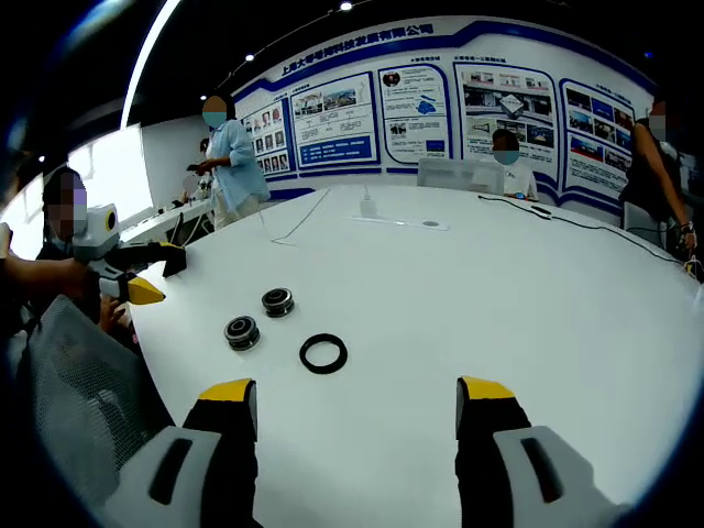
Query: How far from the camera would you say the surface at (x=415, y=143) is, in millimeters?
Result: The depth is 1944 millimeters.
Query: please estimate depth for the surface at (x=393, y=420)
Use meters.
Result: Roughly 0.15 meters.
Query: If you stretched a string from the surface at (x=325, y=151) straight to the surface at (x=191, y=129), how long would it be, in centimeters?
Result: I get 304 centimeters.
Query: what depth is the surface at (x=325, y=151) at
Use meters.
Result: Around 2.47 meters.
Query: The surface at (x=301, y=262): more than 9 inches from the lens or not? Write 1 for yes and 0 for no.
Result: 1
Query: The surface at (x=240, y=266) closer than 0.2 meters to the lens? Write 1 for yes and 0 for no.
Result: 0
